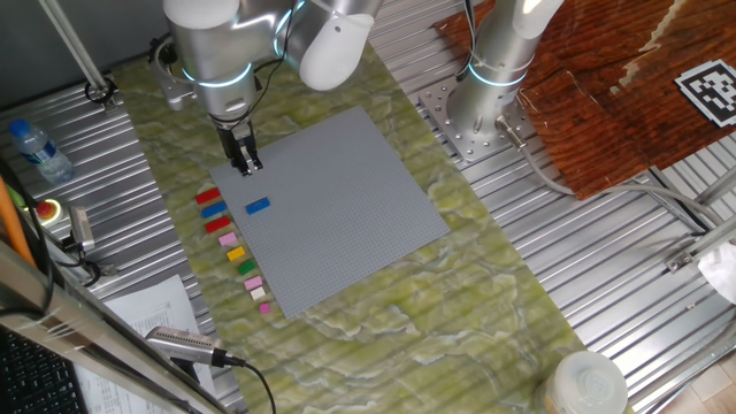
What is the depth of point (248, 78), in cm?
80.9
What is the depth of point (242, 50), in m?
0.733
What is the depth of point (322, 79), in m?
0.723
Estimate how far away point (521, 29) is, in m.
0.947
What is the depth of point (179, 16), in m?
0.657
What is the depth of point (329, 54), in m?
0.695
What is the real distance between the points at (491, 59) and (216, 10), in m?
0.571
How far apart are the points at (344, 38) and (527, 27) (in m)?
0.414
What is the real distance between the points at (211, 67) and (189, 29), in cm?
6.8
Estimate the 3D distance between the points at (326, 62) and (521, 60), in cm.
49.0
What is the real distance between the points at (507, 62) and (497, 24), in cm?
8.5
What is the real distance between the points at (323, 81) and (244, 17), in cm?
12.9
